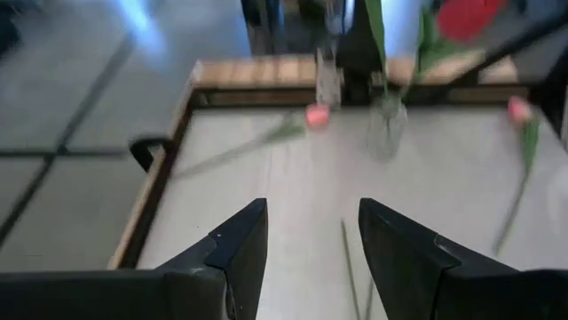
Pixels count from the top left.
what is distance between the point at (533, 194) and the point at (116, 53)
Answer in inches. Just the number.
111.1
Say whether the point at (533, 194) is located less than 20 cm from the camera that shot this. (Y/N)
N
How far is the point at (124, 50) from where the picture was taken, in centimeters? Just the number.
240.1
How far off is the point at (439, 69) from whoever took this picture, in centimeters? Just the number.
63.8
